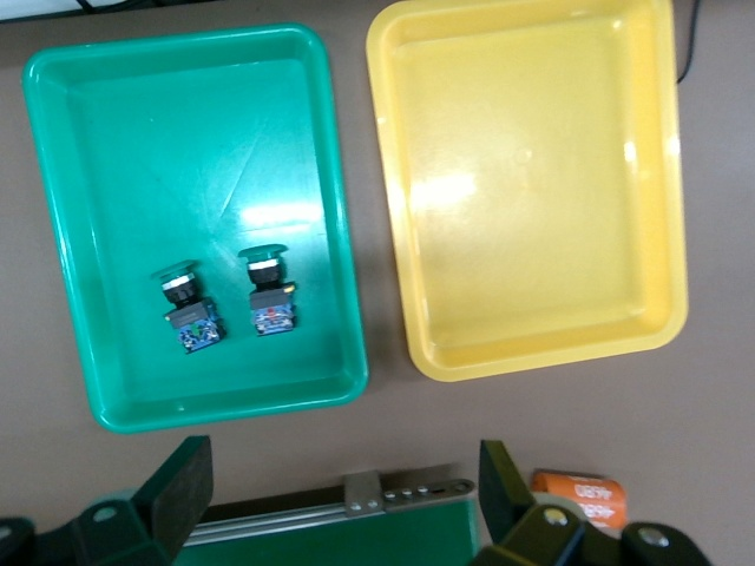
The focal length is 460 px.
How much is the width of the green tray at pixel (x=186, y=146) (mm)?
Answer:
Roughly 251 millimeters
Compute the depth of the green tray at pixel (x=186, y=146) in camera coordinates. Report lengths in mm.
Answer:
Roughly 409 millimeters
